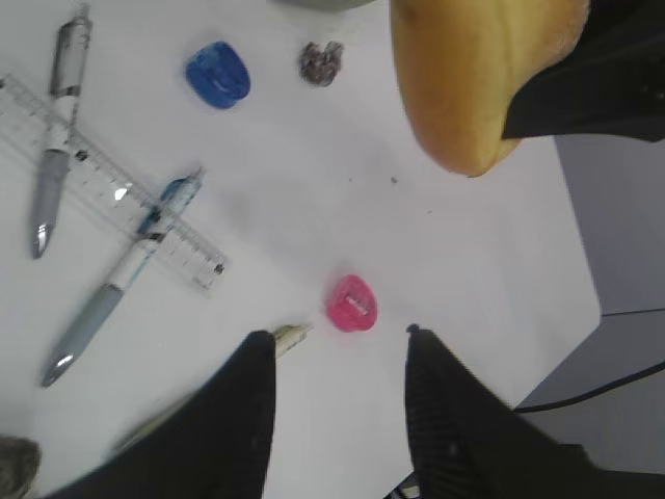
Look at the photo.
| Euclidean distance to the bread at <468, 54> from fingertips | 10.9 centimetres. |
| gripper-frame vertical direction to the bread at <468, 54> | Up. |
